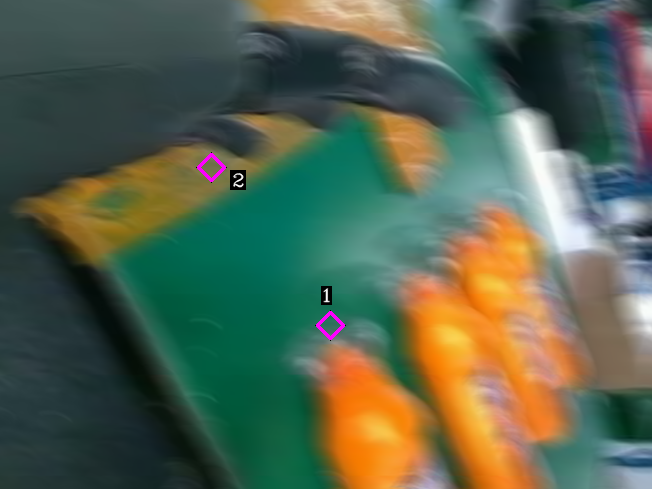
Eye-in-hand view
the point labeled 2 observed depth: 36.6 cm
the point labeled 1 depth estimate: 42.1 cm
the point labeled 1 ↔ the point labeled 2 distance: 14.9 cm
